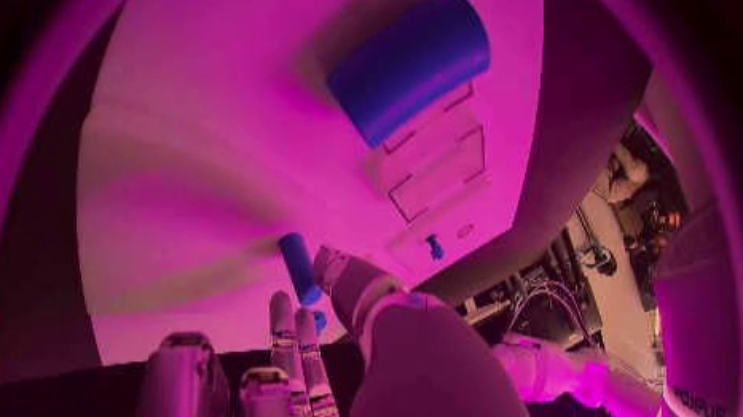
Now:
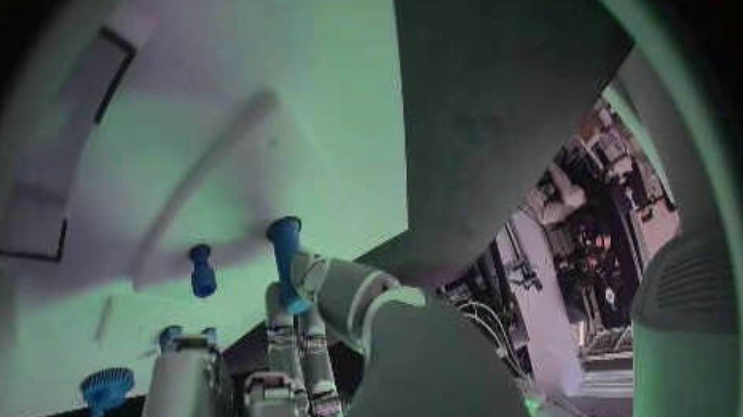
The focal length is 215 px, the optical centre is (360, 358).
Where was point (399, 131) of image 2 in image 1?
[519, 183]
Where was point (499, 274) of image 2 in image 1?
[571, 258]
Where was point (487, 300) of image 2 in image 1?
[561, 280]
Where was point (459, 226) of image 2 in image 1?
[540, 222]
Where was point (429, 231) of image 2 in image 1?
[522, 228]
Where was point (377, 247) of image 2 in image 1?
[492, 239]
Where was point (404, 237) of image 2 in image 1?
[507, 233]
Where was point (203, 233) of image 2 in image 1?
[438, 227]
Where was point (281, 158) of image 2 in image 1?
[478, 199]
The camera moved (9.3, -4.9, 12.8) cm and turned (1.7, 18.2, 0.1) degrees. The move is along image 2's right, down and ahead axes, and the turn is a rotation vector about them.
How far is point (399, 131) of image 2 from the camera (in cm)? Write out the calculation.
In image 1: (519, 183)
Lens distortion: too large to triangulate
Depth ≈ 9.2 cm
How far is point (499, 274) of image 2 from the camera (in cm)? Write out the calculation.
In image 1: (571, 258)
Lens distortion: too large to triangulate
Depth ≈ 52.3 cm
